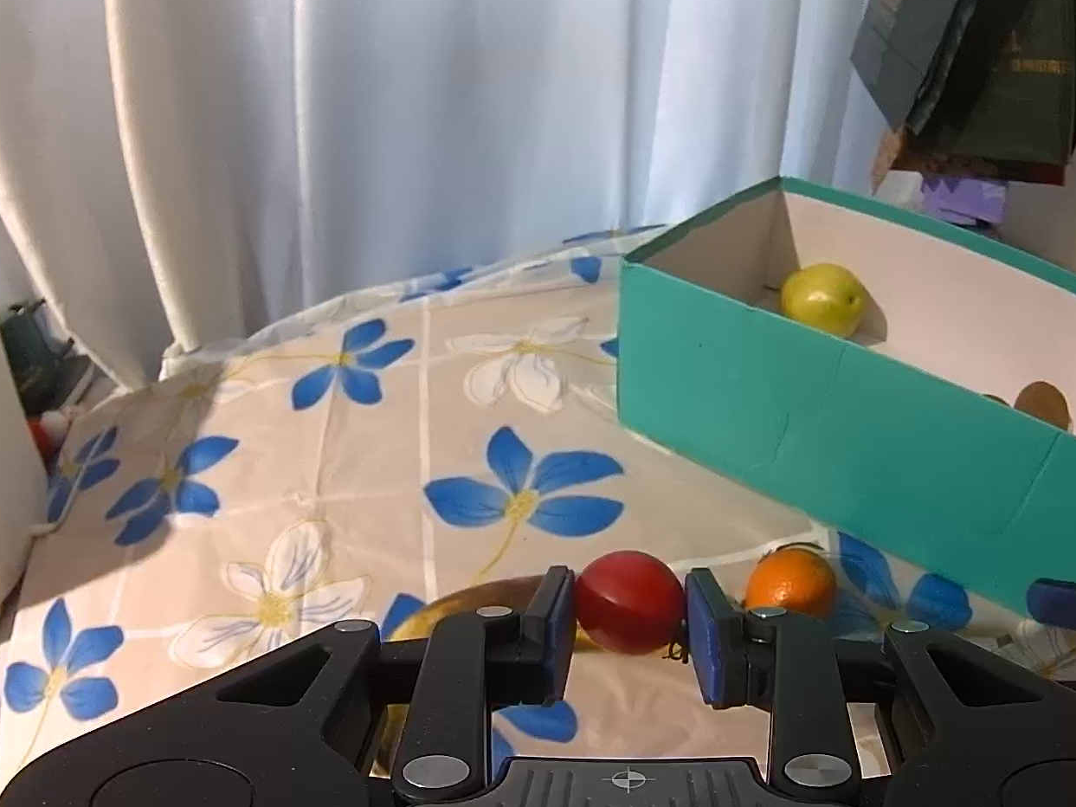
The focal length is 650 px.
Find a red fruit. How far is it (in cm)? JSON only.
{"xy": [631, 603], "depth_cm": 13.6}
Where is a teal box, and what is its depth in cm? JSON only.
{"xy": [876, 431], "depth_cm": 28.9}
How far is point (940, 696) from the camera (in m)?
0.071
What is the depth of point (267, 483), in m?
0.359
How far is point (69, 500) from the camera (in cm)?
33.6
